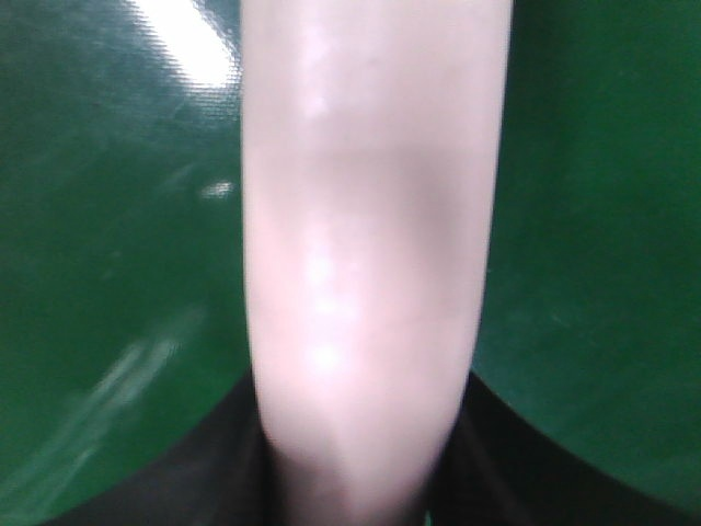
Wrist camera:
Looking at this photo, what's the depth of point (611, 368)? 173 mm
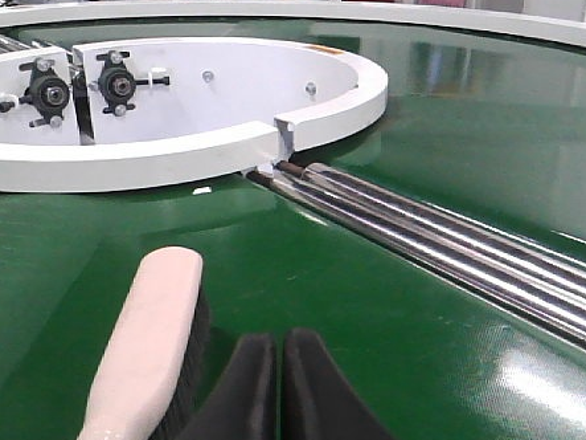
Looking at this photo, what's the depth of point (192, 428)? 83 mm
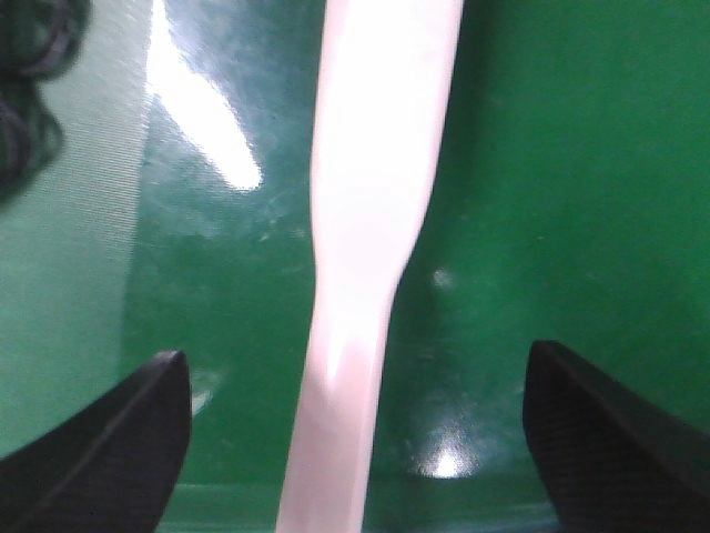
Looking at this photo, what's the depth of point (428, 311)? 230 mm
